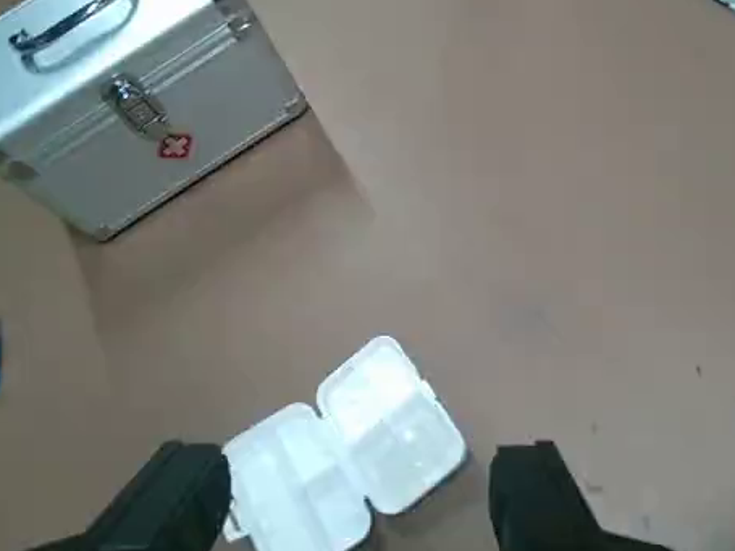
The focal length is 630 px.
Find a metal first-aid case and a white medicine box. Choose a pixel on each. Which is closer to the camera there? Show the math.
Metal first-aid case: at (134, 75), depth ~ 49.6 cm
White medicine box: at (383, 443), depth ~ 42.5 cm
Compare the depths: 42.5 < 49.6
Closer to the camera: white medicine box
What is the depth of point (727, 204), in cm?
45.5
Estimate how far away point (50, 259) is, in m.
0.622
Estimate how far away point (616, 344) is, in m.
0.431
